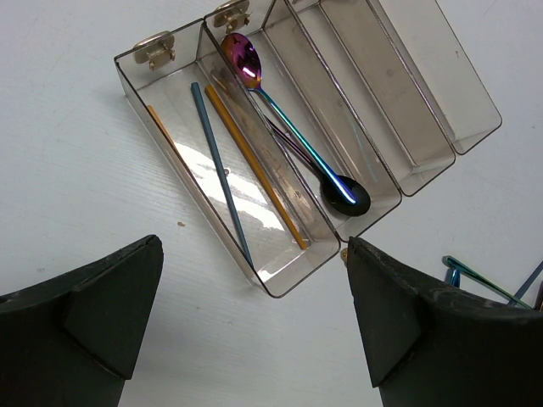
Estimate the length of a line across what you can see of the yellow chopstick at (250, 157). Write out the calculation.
True size ≈ 19.1 cm
Opposite edges: (207, 85), (306, 248)
Apparent size = √((306 − 207)² + (248 − 85)²) = 191 px
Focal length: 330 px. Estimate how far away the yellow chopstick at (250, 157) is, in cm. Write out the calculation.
Depth = focal length × true size / apparent size = 330 × 19.1 / 191 = 33.0 cm
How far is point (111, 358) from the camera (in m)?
0.101
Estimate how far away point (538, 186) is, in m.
0.445
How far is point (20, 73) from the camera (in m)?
0.286
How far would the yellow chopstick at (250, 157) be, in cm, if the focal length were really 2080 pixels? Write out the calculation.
Depth = focal length × true size / apparent size = 2080 × 19.1 / 191 = 208.0 cm
